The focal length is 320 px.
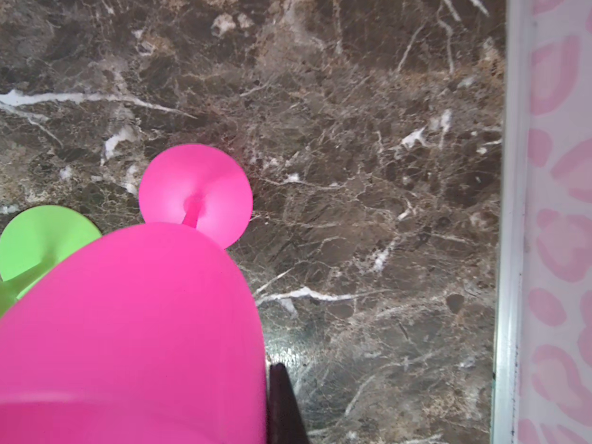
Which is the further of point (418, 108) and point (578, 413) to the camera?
point (578, 413)

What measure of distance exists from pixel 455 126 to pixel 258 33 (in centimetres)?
16.3

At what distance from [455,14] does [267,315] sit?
10.03 inches

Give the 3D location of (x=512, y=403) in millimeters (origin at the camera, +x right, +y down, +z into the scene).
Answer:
(221, 174, 367)

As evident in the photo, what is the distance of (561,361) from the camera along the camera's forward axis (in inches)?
13.52

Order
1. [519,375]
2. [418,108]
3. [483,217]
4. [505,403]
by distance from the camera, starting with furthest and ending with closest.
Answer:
[519,375] > [505,403] > [483,217] > [418,108]

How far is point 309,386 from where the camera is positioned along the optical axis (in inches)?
10.98

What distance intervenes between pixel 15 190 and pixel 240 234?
158 mm

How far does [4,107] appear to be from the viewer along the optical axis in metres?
0.187

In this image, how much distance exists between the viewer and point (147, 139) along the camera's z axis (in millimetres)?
211

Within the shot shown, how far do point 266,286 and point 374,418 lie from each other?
15.2 centimetres

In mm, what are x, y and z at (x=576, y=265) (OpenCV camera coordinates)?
(246, 35, 313)

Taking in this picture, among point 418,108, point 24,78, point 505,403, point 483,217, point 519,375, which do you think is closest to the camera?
point 24,78

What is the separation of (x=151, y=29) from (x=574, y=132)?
0.349 metres

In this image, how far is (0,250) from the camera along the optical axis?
0.666 feet

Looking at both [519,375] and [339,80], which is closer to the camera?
[339,80]

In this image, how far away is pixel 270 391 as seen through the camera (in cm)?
8.3

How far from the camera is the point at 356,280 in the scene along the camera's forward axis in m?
0.267

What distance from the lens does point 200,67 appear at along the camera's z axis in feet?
0.684

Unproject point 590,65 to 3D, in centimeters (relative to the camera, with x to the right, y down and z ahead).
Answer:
(23.3, -11.8, 27.4)

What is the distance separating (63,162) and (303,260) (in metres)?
0.186

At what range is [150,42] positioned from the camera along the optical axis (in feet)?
0.651

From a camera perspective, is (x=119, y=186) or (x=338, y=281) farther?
(x=338, y=281)
